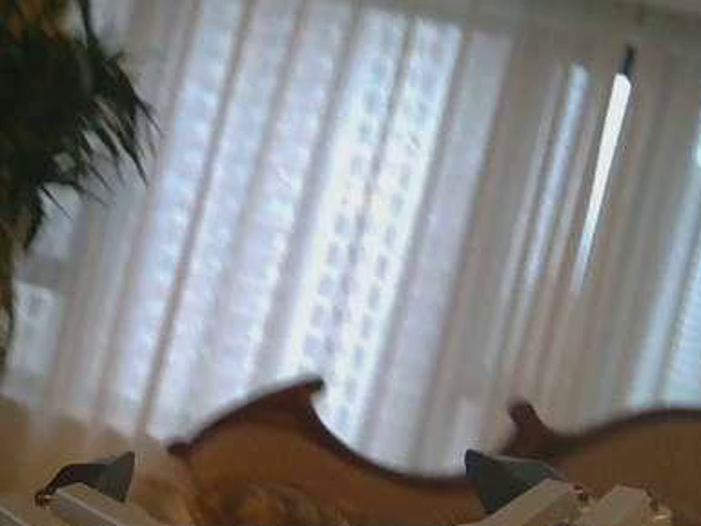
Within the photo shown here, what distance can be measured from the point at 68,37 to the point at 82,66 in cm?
7.8

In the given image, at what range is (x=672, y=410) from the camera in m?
1.955

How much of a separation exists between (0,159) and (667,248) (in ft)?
7.162

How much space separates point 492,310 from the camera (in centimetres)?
256.3

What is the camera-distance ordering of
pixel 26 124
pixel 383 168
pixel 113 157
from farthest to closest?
pixel 383 168, pixel 113 157, pixel 26 124

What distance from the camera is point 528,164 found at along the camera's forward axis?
2.607 m

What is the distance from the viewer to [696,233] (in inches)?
104.25

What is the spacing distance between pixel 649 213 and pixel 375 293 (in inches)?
39.13

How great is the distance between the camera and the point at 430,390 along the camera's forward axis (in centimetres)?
252.7

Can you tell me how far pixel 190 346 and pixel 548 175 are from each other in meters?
1.391

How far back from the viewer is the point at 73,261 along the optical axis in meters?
2.477

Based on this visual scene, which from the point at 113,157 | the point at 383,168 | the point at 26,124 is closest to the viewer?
the point at 26,124

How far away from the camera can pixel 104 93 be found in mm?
1932

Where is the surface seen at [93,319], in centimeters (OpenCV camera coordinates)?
(-91.7, 19.9, 246.3)

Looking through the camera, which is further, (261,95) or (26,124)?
(261,95)

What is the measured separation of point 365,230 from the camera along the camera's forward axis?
8.354ft

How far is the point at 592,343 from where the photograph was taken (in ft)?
8.496

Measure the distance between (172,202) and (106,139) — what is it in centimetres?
46.5

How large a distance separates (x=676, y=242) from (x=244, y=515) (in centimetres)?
184.0

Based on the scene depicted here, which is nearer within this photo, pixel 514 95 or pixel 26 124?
pixel 26 124

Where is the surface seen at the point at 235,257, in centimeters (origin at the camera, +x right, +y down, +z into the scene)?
(-40.9, -2.0, 250.7)

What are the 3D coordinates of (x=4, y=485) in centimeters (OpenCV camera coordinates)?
(-120.6, 77.5, 233.7)

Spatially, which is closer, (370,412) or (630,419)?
(630,419)
